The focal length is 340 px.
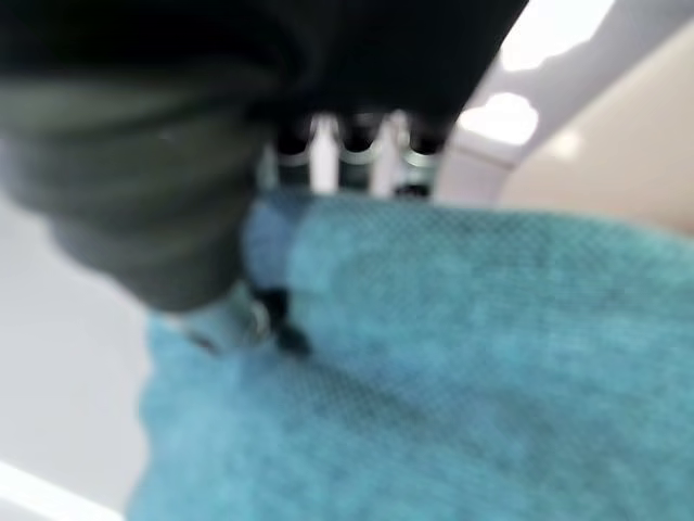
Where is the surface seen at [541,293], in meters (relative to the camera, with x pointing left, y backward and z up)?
(-0.043, -0.070, -0.003)

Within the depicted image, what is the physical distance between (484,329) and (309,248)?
42mm

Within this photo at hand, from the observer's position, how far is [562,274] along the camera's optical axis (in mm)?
70

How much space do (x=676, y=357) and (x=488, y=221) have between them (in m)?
0.044

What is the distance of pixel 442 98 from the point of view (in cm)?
7.2

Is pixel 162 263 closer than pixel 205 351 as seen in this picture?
Yes

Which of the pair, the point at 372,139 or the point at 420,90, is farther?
the point at 372,139

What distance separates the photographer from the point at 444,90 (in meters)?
0.071

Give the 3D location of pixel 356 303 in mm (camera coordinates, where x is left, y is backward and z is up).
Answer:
(-6, -76, -6)

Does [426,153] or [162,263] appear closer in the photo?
[162,263]

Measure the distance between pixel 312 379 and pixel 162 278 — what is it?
1.68 inches

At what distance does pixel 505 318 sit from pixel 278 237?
0.054 meters

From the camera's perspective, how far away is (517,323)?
71 millimetres

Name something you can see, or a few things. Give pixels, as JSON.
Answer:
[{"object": "teal cloth", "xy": [466, 346]}]

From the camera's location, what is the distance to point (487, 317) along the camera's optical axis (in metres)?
0.072

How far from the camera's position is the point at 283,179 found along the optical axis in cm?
13.0

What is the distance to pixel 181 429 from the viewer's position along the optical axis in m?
0.099

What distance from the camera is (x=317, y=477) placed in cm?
7.6
